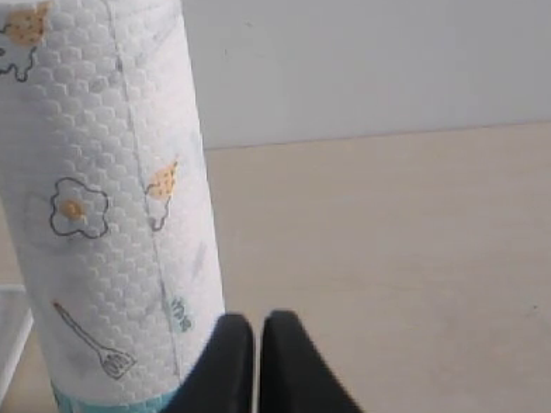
Operator: I want a half-size crop that includes the embossed roll. Which half do I discard, right or left? Return JSON.
Robot: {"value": "right"}
Operator: To nudge the embossed roll with the gripper, which way should the gripper head, left or right, from the camera's view? Return JSON.
Robot: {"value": "left"}
